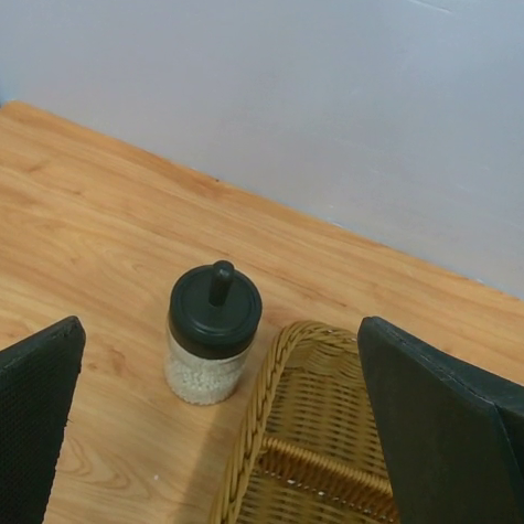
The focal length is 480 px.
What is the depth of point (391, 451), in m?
0.123
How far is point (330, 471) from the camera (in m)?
0.311
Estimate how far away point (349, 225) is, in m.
0.511
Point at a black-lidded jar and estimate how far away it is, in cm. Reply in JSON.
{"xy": [214, 313], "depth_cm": 30.9}
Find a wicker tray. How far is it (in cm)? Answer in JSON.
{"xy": [305, 474], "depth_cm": 33.0}
